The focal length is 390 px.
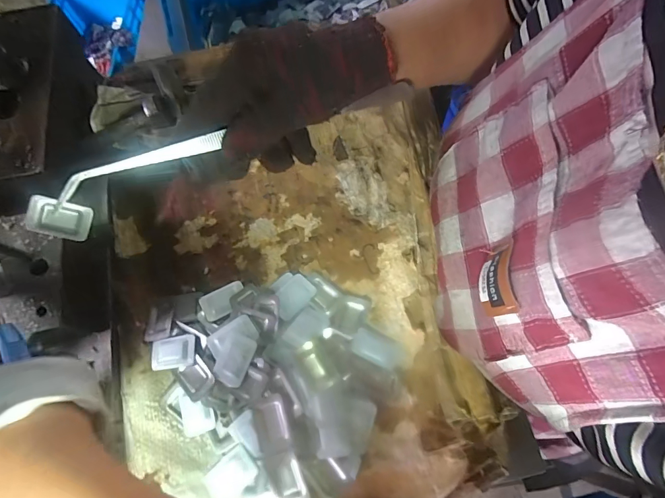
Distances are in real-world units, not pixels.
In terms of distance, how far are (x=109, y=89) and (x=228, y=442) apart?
35.6cm

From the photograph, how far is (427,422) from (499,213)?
178 mm

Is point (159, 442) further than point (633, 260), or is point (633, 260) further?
point (159, 442)

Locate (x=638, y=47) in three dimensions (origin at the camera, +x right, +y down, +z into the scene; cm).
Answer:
(14.3, -9.4, 18.2)

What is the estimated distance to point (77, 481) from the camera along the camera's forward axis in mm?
151

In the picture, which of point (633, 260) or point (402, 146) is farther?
point (402, 146)

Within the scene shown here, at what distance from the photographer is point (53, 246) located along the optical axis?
30.5 cm

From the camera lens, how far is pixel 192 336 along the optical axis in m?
0.33

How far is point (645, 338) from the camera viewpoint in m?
0.18

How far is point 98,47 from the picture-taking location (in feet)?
4.38

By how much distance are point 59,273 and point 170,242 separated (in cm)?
9.7

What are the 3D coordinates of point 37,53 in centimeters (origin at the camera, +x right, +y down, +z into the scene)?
(-28.3, -18.8, 37.4)

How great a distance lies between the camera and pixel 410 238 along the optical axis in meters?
0.38

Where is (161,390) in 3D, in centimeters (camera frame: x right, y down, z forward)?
(-14.3, 11.9, 32.6)

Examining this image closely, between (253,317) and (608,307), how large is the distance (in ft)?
0.83

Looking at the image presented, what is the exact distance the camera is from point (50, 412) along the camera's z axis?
0.17m

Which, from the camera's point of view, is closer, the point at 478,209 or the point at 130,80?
the point at 478,209

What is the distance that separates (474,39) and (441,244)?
0.608 ft

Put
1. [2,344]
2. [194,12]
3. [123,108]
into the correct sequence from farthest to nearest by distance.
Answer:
[194,12]
[123,108]
[2,344]

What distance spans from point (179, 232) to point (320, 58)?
0.21 metres

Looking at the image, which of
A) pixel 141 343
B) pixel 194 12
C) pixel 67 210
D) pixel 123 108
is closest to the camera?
pixel 67 210

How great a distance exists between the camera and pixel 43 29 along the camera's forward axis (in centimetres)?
38.9

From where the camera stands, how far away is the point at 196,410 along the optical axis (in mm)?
311
